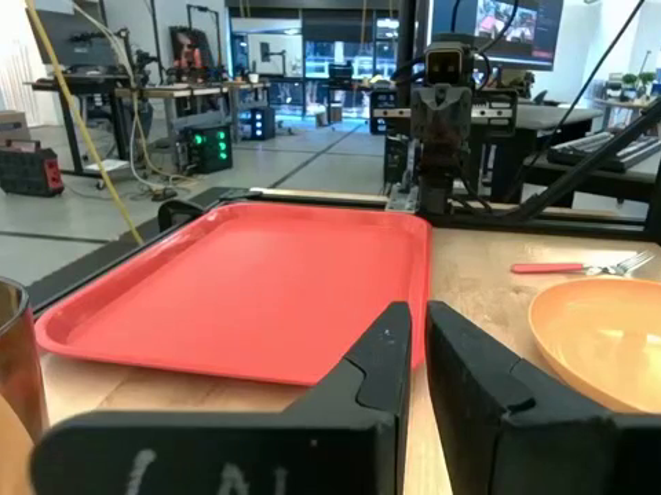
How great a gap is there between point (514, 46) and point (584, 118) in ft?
1.060

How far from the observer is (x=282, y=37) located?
5601mm

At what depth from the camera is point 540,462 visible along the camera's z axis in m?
0.046

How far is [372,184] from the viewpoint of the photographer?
13.216 ft

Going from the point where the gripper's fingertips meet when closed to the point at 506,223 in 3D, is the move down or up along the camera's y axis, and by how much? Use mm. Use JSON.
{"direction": "up", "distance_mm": 59}

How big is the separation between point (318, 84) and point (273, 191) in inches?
208.93

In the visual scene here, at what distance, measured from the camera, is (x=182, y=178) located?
4533 millimetres

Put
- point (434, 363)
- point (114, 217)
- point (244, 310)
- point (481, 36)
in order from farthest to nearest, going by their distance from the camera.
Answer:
point (114, 217) → point (481, 36) → point (244, 310) → point (434, 363)

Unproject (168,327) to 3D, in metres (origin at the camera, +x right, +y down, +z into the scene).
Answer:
(-0.156, 0.078, 0.449)

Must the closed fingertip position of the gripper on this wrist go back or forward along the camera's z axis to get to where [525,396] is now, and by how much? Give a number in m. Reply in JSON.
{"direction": "back", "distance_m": 0.048}

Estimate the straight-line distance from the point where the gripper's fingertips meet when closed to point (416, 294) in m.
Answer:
0.365

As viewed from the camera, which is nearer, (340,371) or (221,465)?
(221,465)

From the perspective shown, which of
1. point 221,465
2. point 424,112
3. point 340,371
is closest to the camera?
point 221,465

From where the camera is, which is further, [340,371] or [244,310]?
[244,310]

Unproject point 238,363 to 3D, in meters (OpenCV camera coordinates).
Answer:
(-0.077, 0.099, 0.389)

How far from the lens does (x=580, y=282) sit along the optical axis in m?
0.458

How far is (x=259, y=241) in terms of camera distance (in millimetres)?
666

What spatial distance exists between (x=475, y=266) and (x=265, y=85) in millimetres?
5411

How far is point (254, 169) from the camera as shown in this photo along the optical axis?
15.426 ft

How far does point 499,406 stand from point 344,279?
0.484m

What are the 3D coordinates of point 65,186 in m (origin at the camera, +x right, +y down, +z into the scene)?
(-2.440, -0.568, 4.373)

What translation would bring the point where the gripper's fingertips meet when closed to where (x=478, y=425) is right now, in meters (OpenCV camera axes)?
(0.001, 0.007, -0.042)

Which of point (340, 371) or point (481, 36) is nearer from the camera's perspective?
point (340, 371)

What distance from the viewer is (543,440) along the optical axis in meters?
0.045

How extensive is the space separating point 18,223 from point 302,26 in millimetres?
3904

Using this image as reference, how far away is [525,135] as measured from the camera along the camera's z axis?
980mm

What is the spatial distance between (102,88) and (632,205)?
15.626 feet
